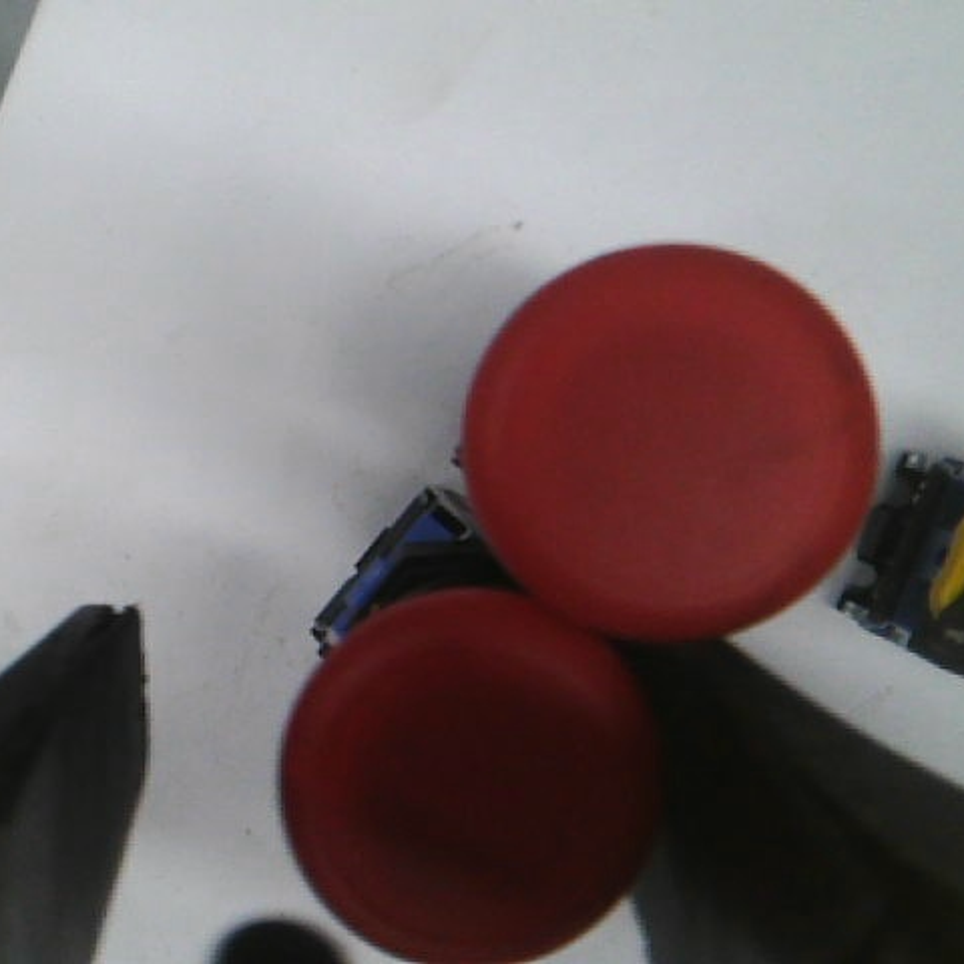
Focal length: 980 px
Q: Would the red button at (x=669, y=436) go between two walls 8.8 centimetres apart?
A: yes
